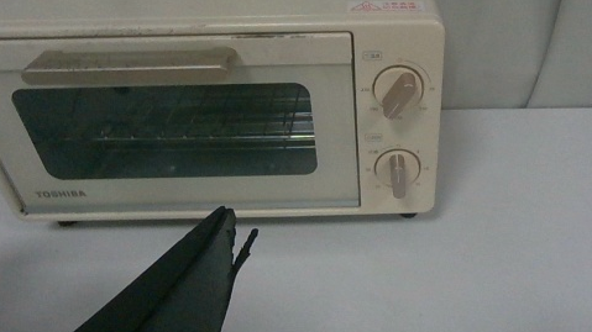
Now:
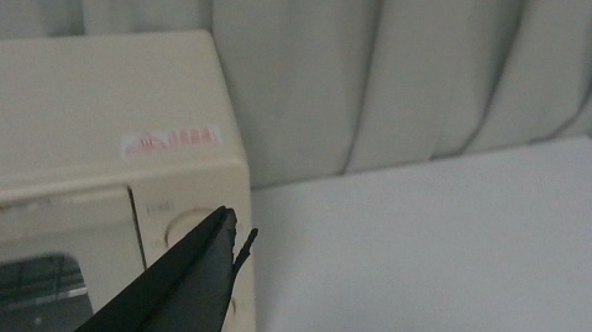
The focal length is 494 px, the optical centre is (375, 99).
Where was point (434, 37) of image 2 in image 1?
out of view
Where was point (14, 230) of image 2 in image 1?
[273, 55]
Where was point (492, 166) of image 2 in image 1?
out of view
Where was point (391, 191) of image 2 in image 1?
[573, 125]
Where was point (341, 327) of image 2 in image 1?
[511, 220]
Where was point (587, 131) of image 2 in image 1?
out of view
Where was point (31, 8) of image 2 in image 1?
out of view
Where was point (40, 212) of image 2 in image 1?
[290, 44]
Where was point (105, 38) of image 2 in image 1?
out of view
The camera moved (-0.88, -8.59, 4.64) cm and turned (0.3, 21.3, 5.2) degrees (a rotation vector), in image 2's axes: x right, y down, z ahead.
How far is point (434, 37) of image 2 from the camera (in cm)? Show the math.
Match in image 1: out of view, so can't triangulate
Depth: about 52.1 cm
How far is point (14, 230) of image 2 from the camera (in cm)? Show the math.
Match in image 1: (273, 55)
Lens distortion: small
Corrected for the turn = (273, 55) rotated by (-0.3, -21.3, -5.2) degrees = (51, 71)
Shift in y = 71 - 230 = -159 px
Pixels from centre = 71 - 99 = -28 px
Depth = (focal length * move down - pixels from centre * move ahead) / shift = (494 * (-8.59) - (-28) * 4.64) / (-159) = (-4243.46 - (-129.92)) / (-159) = -4113.54 / (-159) = 25.9 cm
